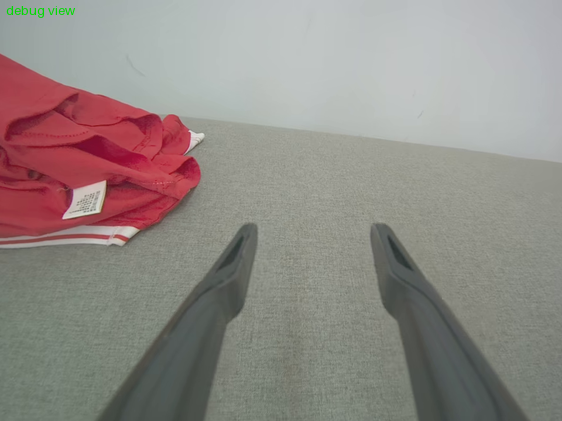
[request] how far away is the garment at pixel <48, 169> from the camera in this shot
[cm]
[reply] 20.8 cm
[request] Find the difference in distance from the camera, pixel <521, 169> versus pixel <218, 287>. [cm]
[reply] 32.9 cm
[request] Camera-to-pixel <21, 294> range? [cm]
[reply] 20.2 cm
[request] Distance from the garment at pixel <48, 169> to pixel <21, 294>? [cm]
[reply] 8.6 cm
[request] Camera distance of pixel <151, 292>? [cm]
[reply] 20.6 cm
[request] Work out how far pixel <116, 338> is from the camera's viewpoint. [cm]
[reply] 18.5 cm
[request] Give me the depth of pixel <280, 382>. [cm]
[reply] 17.3 cm
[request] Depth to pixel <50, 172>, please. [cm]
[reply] 20.9 cm
